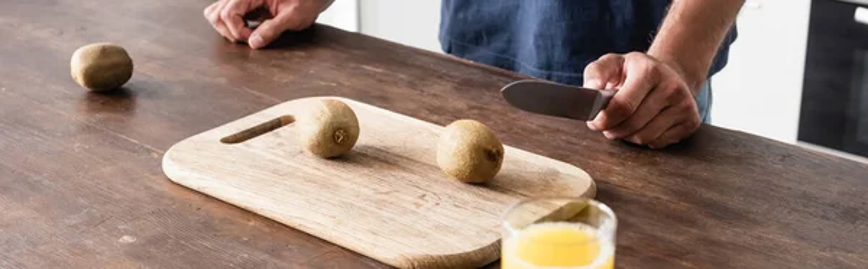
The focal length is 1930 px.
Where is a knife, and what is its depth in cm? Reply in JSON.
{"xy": [557, 99], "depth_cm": 179.3}
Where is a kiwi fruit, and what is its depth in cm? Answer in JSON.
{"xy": [469, 152], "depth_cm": 169.3}
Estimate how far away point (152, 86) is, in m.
2.023
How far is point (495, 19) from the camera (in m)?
2.282
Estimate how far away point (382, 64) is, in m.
2.086
